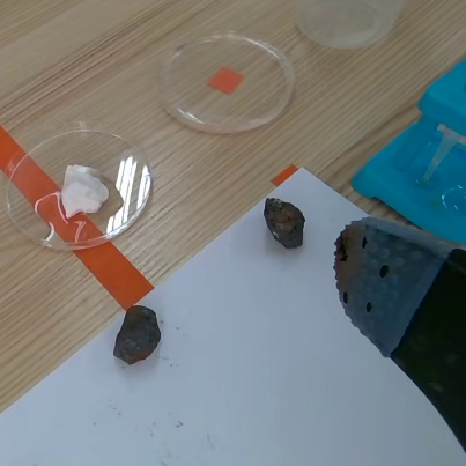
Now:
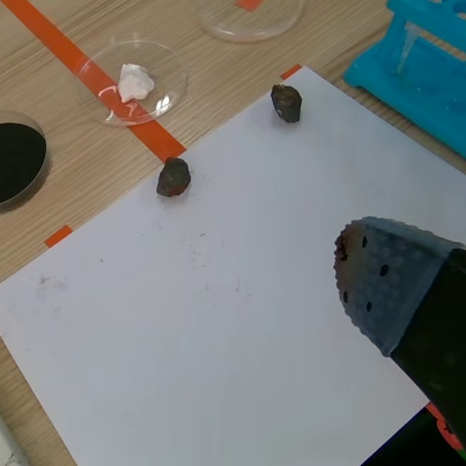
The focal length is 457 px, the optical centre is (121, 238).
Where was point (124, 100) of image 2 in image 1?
[69, 214]
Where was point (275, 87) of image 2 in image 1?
[269, 202]
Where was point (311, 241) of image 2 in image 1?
[335, 435]
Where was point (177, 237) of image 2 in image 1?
[144, 429]
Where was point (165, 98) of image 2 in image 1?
[124, 211]
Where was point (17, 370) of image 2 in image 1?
out of view
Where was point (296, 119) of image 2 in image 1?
[298, 244]
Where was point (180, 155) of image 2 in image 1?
[145, 297]
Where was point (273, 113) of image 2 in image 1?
[267, 235]
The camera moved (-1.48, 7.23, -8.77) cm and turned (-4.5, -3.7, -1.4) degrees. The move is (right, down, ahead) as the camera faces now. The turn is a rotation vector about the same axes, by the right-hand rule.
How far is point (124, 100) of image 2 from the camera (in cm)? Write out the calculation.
In image 1: (69, 214)
Lens distortion: small
Without the rotation = (69, 214) rotated by (4.5, 3.7, 1.4) degrees = (99, 177)
Parallax in y = 177 - 100 = 77 px
Pixels from centre = 177 - 238 = -61 px
Depth = (focal length · move down - pixels from centre · move ahead) / parallax = (457 · 7.23 - (-61) · (-8.77)) / 77 = (3304.11 - 534.97) / 77 = 2769.14 / 77 = 36.0 cm
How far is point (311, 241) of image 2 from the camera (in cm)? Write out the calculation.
In image 1: (335, 435)
Lens distortion: small
Without the rotation = (335, 435) rotated by (4.5, 3.7, 1.4) degrees = (360, 405)
Parallax in y = 405 - 241 = 164 px
Pixels from centre = 405 - 238 = 167 px
Depth = (focal length · move down - pixels from centre · move ahead) / parallax = (457 · 7.23 - 167 · (-8.77)) / 164 = (3304.11 - (-1464.59)) / 164 = 4768.7 / 164 = 29.1 cm
